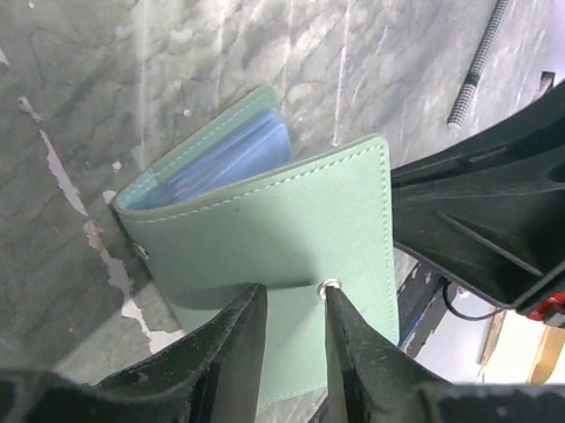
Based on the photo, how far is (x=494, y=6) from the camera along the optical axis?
35.8cm

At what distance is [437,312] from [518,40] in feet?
0.92

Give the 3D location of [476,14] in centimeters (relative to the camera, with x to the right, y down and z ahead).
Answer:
(14.1, -14.3, 33.2)

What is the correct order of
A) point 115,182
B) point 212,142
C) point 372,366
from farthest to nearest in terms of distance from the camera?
1. point 212,142
2. point 115,182
3. point 372,366

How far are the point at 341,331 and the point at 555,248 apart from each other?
11.2 centimetres

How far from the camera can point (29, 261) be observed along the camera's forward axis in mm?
120

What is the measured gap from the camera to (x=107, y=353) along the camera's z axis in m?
0.15

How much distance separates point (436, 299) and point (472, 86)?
19.9 centimetres

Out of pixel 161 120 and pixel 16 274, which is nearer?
pixel 16 274

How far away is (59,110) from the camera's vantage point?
0.12 meters

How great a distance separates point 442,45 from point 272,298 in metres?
0.22

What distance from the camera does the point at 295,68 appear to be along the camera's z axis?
0.18 metres

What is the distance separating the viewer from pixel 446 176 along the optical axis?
0.583 feet

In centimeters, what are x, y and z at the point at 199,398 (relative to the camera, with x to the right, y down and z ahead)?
(-1.3, 2.9, 6.9)

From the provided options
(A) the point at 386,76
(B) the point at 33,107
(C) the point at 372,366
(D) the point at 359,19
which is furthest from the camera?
(A) the point at 386,76

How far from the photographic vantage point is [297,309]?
16.1 centimetres

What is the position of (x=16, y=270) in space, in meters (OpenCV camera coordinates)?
(-0.066, 0.015, 0.118)

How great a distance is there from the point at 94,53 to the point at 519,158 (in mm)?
144

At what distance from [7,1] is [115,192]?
0.168 feet

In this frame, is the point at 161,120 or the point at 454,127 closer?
the point at 161,120

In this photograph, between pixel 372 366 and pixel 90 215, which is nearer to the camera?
pixel 372 366

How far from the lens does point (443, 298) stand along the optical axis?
15.94 inches

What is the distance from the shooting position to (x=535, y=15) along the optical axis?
473 millimetres
